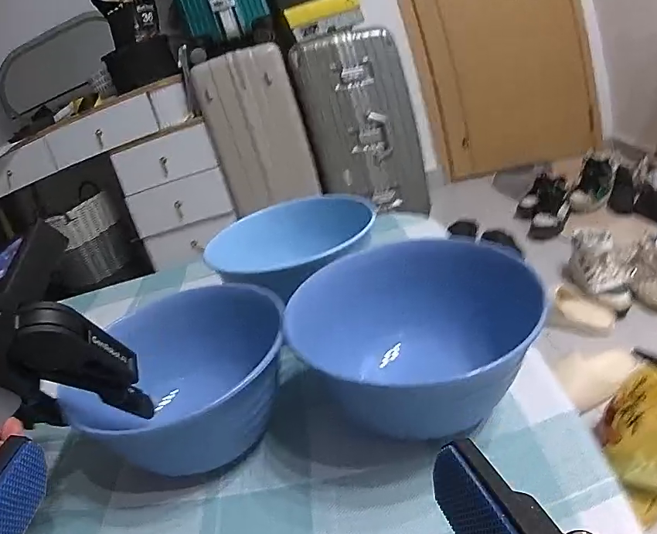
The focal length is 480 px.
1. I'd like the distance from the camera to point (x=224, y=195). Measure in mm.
1587 millimeters.
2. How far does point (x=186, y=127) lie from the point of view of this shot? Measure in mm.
1486 millimeters.
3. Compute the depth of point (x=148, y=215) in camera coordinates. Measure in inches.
62.4 inches.
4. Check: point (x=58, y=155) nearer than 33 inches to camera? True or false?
False.
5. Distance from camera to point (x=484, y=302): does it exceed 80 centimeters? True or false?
False.
